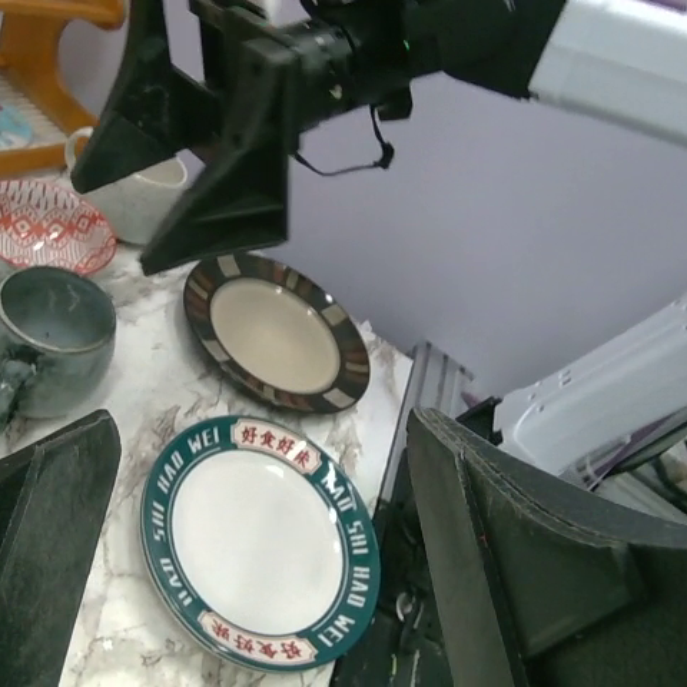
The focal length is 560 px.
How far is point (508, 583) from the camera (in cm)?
8.3
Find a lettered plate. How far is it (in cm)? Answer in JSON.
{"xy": [259, 536], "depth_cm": 43.6}
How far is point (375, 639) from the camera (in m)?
0.442
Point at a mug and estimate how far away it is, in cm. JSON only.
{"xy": [65, 329], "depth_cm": 40.5}
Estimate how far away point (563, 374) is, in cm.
42.4
